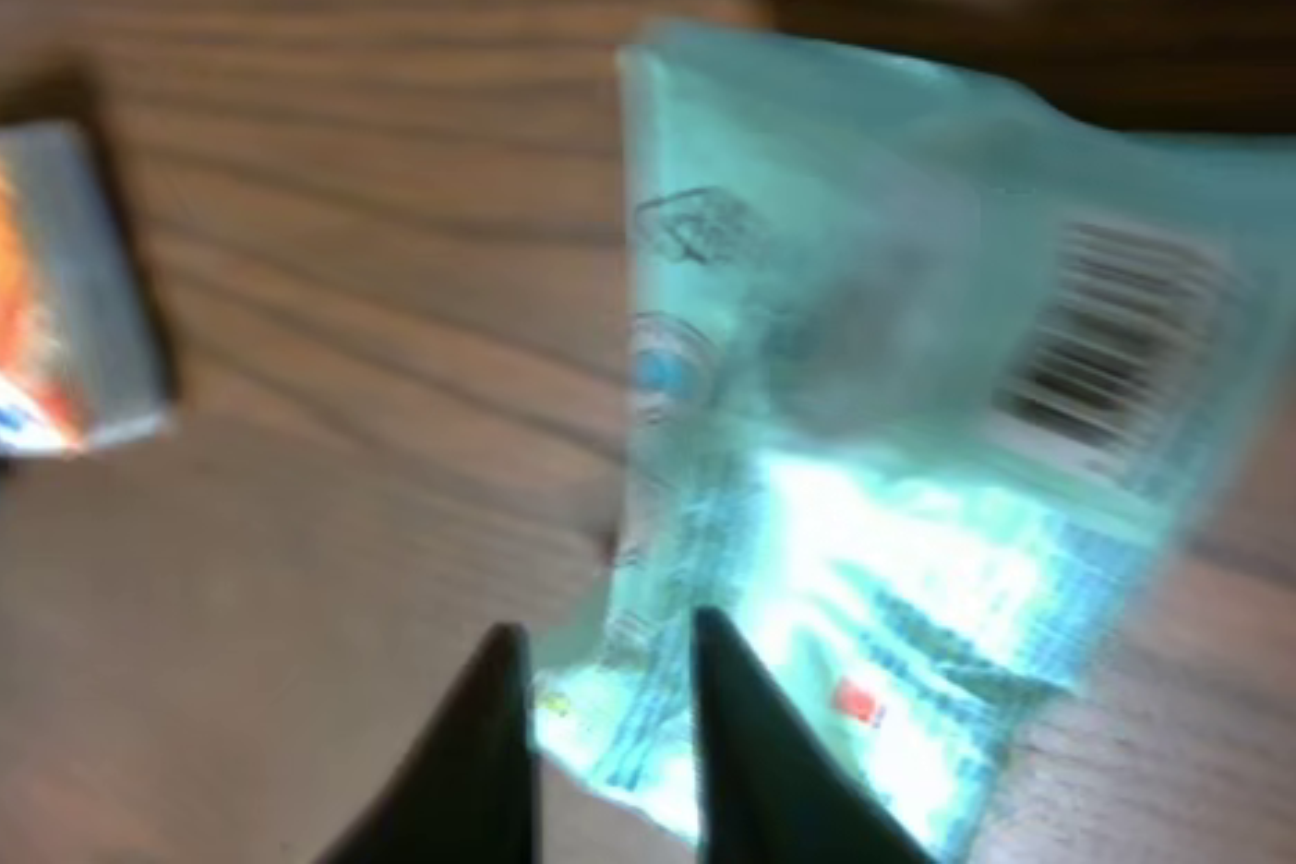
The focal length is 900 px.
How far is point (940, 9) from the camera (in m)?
0.113
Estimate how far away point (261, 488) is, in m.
0.218
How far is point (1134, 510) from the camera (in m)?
0.098
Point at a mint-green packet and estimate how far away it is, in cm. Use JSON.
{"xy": [990, 306], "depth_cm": 9.8}
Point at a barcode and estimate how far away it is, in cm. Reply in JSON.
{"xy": [1125, 325], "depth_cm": 9.3}
